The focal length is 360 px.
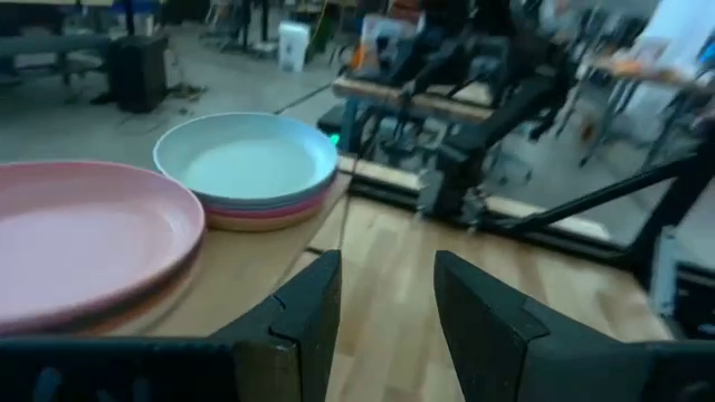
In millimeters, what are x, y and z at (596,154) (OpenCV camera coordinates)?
(2673, -568, 4065)

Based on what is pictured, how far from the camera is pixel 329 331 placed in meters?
0.08

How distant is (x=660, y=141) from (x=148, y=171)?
4.59m

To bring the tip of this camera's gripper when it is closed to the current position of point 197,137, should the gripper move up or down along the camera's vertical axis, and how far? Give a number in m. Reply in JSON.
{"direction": "up", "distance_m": 0.100}

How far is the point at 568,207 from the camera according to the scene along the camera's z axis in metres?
0.67

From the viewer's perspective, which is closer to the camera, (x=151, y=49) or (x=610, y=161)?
(x=151, y=49)

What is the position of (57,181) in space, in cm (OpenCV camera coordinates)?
(-26.3, -2.0, 31.1)

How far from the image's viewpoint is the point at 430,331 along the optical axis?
483 mm

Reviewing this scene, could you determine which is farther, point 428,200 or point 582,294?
point 428,200

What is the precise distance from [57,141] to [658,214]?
343.9cm

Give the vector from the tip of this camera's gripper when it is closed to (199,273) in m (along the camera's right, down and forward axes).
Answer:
(-0.145, 0.038, 0.193)

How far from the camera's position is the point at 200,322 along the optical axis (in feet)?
0.86

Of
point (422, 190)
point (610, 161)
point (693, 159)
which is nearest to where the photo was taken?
point (693, 159)

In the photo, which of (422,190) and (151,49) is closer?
(422,190)

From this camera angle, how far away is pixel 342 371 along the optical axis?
0.41 m

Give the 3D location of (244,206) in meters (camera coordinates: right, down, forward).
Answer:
(-0.108, 0.001, 0.336)

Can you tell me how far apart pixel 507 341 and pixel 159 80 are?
13.783 ft

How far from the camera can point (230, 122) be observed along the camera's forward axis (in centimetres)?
46.8

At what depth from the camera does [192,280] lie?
29.4 centimetres

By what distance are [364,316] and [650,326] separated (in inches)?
18.02

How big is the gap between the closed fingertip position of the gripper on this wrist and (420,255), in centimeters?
53.3

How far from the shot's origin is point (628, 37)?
3889 mm

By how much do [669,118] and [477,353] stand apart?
4.63 meters

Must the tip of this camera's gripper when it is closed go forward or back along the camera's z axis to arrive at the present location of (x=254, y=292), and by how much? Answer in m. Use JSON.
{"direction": "forward", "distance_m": 0.186}

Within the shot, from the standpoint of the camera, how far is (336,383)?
1.300 feet

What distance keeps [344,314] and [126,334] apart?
29.3 centimetres

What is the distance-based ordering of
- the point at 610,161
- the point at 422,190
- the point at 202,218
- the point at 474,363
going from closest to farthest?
the point at 474,363, the point at 202,218, the point at 422,190, the point at 610,161
